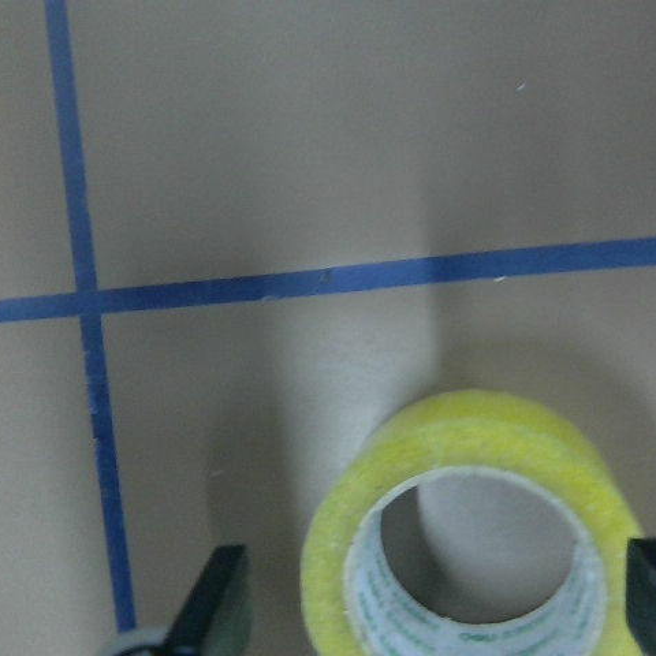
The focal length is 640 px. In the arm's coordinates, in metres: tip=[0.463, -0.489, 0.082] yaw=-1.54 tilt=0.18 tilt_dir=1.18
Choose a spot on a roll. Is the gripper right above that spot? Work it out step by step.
Roll: at (473, 431)
Where the gripper would land: (455, 472)
Gap right in the picture ≈ 0.009 m
Gap up in the picture ≈ 0.026 m
Picture right, in the arm's axes = (cos(yaw), sin(yaw)) = (cos(-1.54), sin(-1.54)) = (0.031, -1.000)
Picture up, in the arm's axes = (-sin(yaw), cos(yaw)) = (1.000, 0.031)
Move = gap right × picture right + gap up × picture up = 0.009 × (0.031, -1.000) + 0.026 × (1.000, 0.031) = (0.026, -0.008) m
New position = tip + move = (0.463, -0.489) + (0.026, -0.008) = (0.489, -0.497) m
Length of the move = √(0.026² + (-0.008)²) = 0.027 m
Lined up (within 0.02 m)? 0.027 ≥ 0.02, so no
